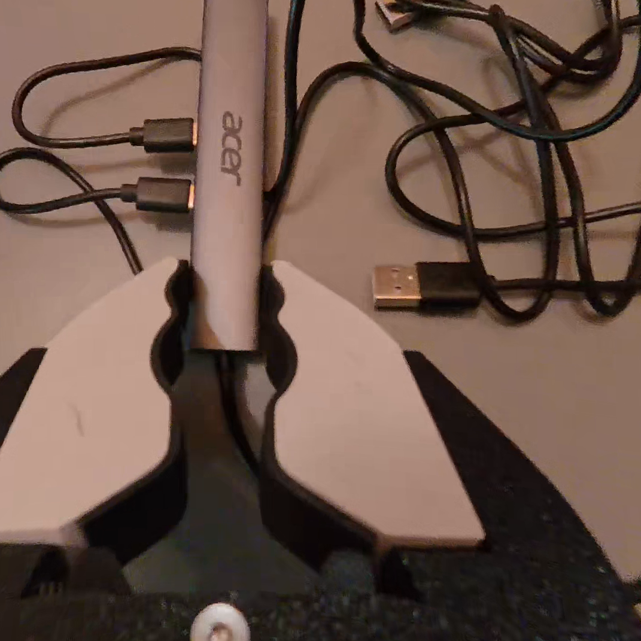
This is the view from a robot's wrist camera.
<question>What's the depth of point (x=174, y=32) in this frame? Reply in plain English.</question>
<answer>Point (x=174, y=32) appears at a camera distance of 161 mm.</answer>
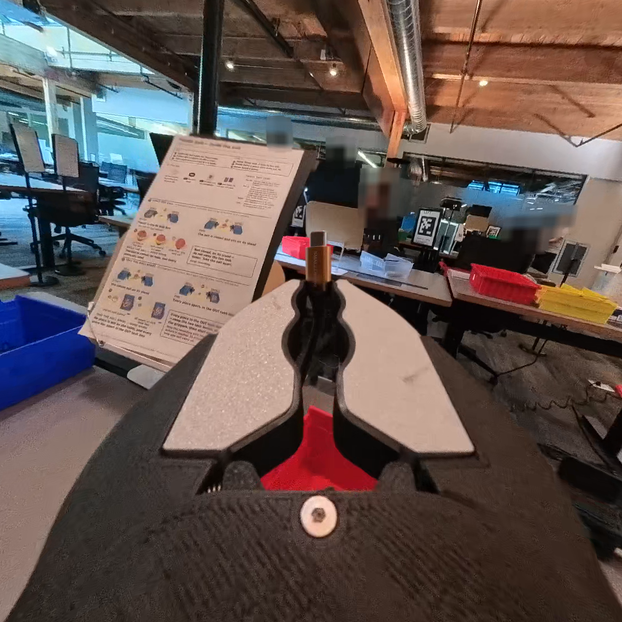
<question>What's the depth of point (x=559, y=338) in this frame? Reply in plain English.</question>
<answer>Point (x=559, y=338) appears at a camera distance of 1482 mm.</answer>
